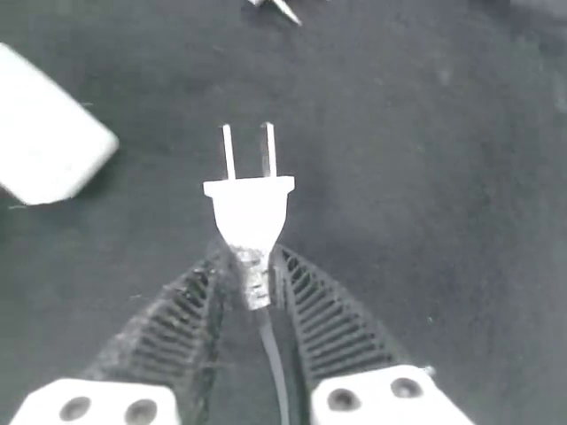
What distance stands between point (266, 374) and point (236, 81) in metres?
0.115

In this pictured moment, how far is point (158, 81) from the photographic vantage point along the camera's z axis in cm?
14.0

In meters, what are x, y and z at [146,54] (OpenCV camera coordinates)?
(-0.045, -0.052, 0.138)

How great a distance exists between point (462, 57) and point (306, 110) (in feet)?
0.208

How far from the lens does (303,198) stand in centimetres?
15.4

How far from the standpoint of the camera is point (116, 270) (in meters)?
0.148

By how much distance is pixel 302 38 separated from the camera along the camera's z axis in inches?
5.68

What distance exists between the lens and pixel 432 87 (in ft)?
0.505

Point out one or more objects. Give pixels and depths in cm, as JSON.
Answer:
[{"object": "smooth white plastic plug", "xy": [247, 207], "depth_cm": 10.9}]

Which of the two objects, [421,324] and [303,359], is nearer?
[303,359]

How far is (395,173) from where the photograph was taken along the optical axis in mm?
158

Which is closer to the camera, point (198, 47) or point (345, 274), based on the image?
point (198, 47)

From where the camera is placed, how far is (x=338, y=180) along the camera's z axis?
155mm

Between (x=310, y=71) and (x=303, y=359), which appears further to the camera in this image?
(x=310, y=71)

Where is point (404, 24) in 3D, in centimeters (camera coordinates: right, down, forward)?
(4.6, -6.7, 14.9)

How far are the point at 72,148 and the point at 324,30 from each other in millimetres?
94

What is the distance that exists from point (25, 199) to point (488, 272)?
6.90 inches

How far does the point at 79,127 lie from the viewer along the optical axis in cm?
12.4
